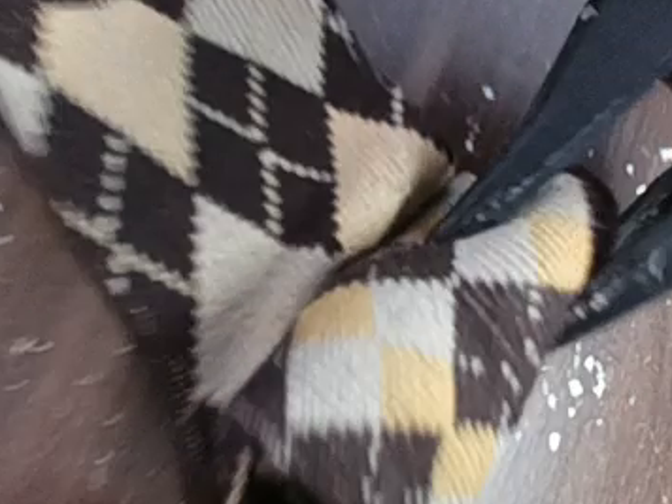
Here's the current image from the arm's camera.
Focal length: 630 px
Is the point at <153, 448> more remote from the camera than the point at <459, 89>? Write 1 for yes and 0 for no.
0

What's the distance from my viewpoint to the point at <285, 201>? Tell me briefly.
About 0.125m.

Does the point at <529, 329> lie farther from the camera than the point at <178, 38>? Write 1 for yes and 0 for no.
0

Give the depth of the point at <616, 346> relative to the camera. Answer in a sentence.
The camera is 0.156m from the point at <616, 346>.

